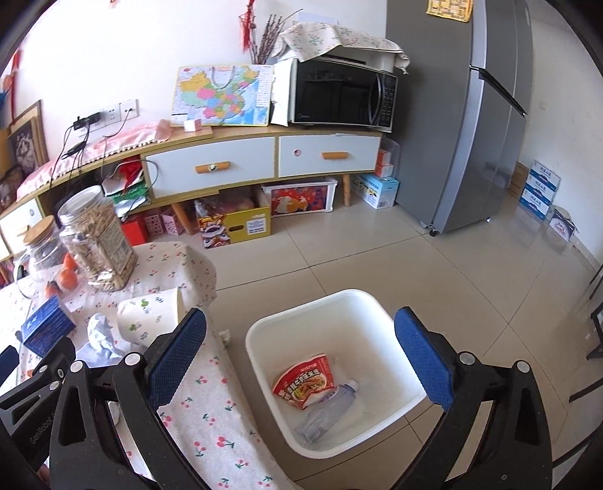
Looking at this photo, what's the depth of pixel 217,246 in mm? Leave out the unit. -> 868
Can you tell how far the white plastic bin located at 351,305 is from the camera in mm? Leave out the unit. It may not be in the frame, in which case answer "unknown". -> 398
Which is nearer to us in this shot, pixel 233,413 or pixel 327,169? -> pixel 233,413
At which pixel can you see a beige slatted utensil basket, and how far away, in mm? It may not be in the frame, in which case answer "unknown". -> unknown
